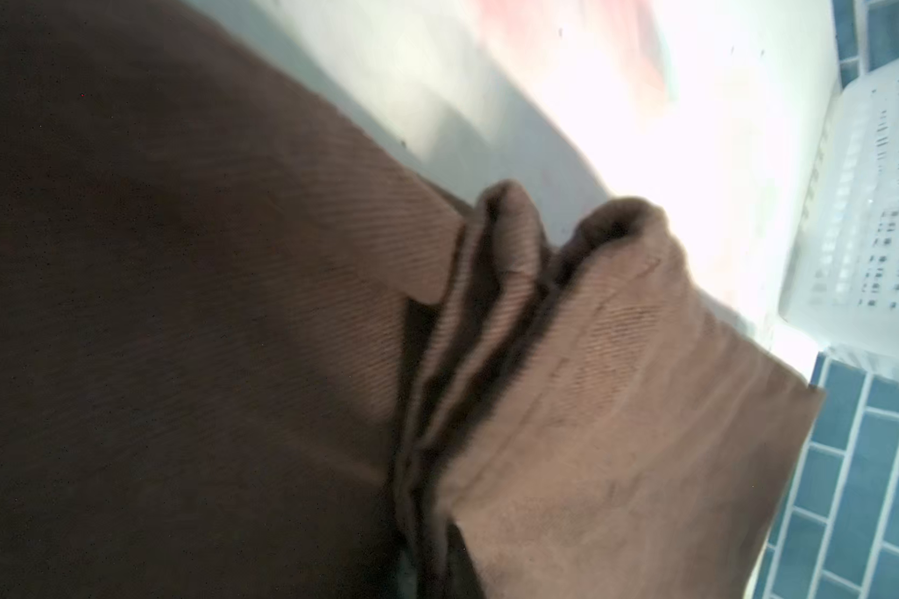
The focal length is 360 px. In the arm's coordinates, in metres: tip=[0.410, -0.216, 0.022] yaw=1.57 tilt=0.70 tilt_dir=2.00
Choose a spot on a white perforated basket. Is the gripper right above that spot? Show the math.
White perforated basket: at (842, 301)
Going straight down, the gripper lands at: (415, 530)
Gap right in the picture ≈ 0.400 m
Gap up in the picture ≈ 0.032 m
Picture right, in the arm's axes = (cos(yaw), sin(yaw)) = (cos(1.57), sin(1.57)) = (0.001, 1.000)
Picture up, in the arm's axes = (-sin(yaw), cos(yaw)) = (-1.000, 0.001)
Move = gap right × picture right + gap up × picture up = 0.400 × (0.001, 1.000) + 0.032 × (-1.000, 0.001) = (-0.032, 0.400) m
Goal = tip + move = (0.410, -0.216) + (-0.032, 0.400) = (0.378, 0.184) m
Length of the move = √((-0.032)² + 0.400²) = 0.401 m
Lined up (within 0.02 m)? 0.401 ≥ 0.02, so no
